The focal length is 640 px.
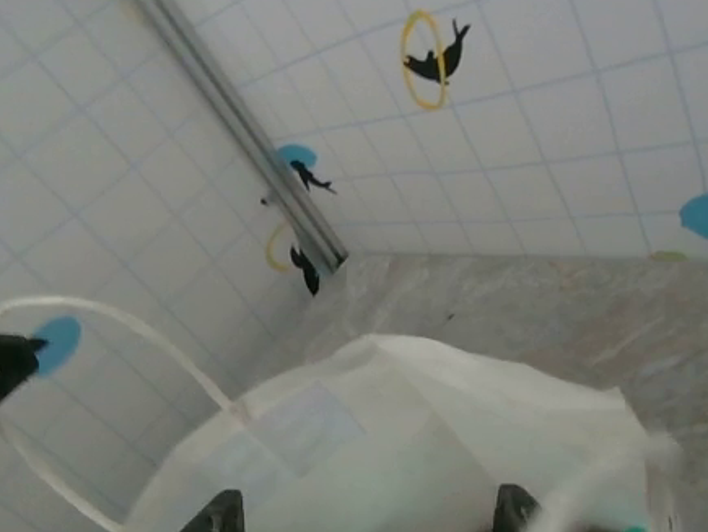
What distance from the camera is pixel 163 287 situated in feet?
2.721

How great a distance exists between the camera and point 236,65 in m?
0.820

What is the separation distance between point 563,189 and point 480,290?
0.143 m

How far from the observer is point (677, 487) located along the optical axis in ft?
1.389

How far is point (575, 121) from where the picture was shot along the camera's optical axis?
22.85 inches

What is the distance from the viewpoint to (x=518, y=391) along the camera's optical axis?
238 millimetres

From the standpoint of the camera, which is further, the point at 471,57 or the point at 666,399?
the point at 471,57

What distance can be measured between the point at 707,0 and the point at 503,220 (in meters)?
0.321

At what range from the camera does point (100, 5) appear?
769 millimetres

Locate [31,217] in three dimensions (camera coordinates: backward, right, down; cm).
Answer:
(-72.5, -36.7, -5.5)

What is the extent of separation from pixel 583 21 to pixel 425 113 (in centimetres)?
20.6

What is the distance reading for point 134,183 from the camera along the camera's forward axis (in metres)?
0.803

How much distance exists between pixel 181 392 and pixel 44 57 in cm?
44.1

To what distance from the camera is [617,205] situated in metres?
0.618

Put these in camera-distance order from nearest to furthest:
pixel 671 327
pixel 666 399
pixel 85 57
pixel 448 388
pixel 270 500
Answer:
pixel 448 388 → pixel 270 500 → pixel 666 399 → pixel 671 327 → pixel 85 57

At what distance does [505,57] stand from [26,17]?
1.735 feet

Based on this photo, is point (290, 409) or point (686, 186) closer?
point (290, 409)

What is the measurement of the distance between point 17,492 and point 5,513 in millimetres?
25

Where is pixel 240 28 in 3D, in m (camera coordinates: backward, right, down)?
(-0.765, -0.135, -0.282)

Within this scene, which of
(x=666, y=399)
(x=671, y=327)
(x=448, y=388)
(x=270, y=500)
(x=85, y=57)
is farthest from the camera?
(x=85, y=57)

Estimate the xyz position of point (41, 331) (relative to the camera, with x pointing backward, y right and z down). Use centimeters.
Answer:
(-73.2, -36.1, 7.5)

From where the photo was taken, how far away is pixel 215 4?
0.760m

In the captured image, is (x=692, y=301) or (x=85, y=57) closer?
(x=692, y=301)
